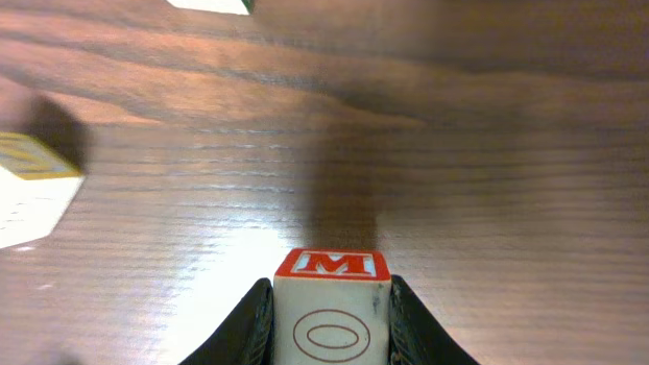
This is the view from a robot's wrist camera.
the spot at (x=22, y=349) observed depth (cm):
14.5
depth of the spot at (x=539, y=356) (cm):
13.2
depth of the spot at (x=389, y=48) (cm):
12.8
